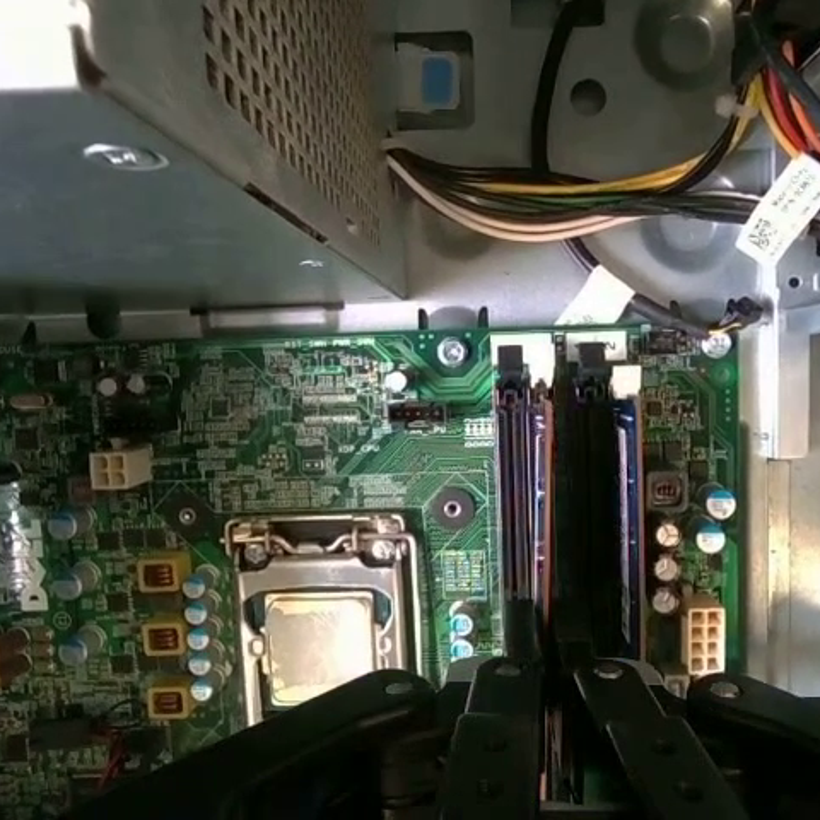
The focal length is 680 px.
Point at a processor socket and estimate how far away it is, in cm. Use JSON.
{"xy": [325, 581], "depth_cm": 18.6}
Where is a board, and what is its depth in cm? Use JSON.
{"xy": [291, 426], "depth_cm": 18.7}
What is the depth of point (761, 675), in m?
0.205
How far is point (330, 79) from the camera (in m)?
0.110
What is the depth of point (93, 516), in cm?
18.9
